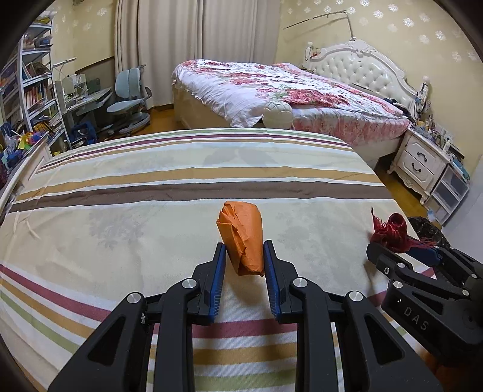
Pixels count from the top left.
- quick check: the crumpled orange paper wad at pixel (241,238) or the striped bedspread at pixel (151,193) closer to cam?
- the crumpled orange paper wad
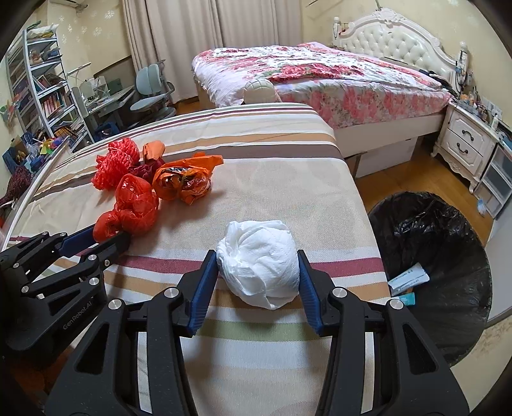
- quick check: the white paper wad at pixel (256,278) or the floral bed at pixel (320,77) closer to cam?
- the white paper wad
